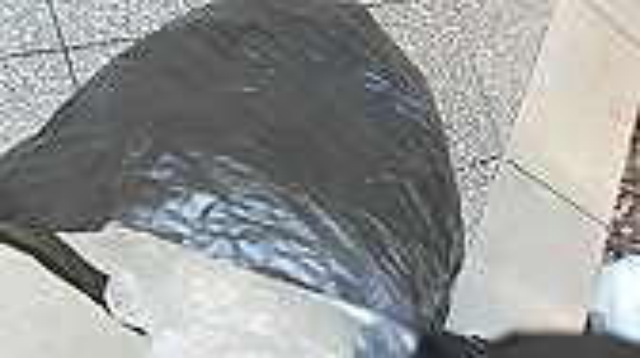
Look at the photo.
Input: Find the distance between the spot at (424, 55) and the camera.
A. 474cm
B. 224cm
C. 105cm
Output: C. 105cm
Input: Distance from camera: which is greater, the spot at (74, 66) or the spot at (577, 177)?
A. the spot at (74, 66)
B. the spot at (577, 177)
Output: B. the spot at (577, 177)
Input: Identify whichever of the spot at (405, 32) and the spot at (584, 39) lies farther from the camera.
A. the spot at (405, 32)
B. the spot at (584, 39)
Output: B. the spot at (584, 39)
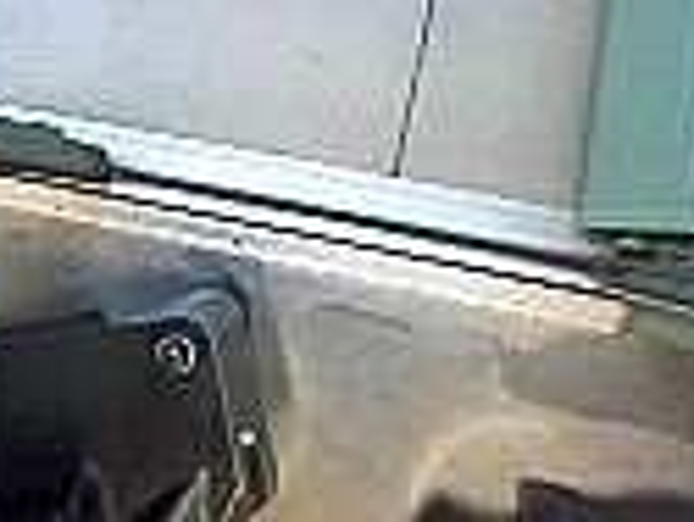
Input: Find the distance between the threshold @ (363, 230) and the camera.
A. 61cm
B. 95cm
Output: B. 95cm
Input: Distance from camera: which is greater, the spot at (680, 163) or the spot at (474, 313)?
A. the spot at (474, 313)
B. the spot at (680, 163)
Output: A. the spot at (474, 313)
Input: Identify whichever of the spot at (635, 341) and the spot at (185, 324) lies farther from the camera.
A. the spot at (635, 341)
B. the spot at (185, 324)
Output: A. the spot at (635, 341)
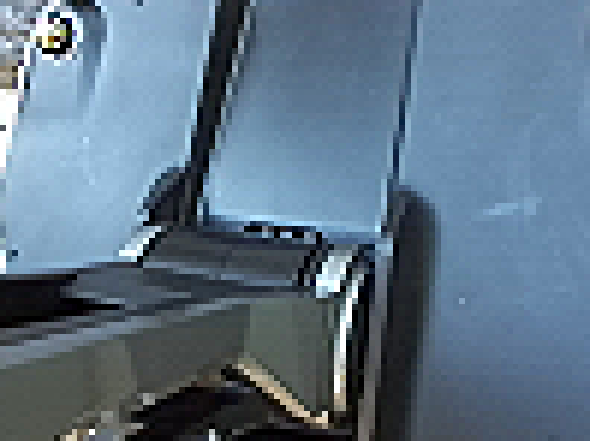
Input: Find the distance between the spot at (151, 414) and the camera.
A. 40cm
B. 25cm
C. 100cm
D. 63cm
Output: B. 25cm
Input: Distance from camera: which is greater, the spot at (128, 26) or the spot at (473, 366)?
A. the spot at (473, 366)
B. the spot at (128, 26)
Output: B. the spot at (128, 26)
Input: Identify whichever of the spot at (80, 181) and the spot at (414, 283) lies farther from the camera.
A. the spot at (414, 283)
B. the spot at (80, 181)
Output: B. the spot at (80, 181)
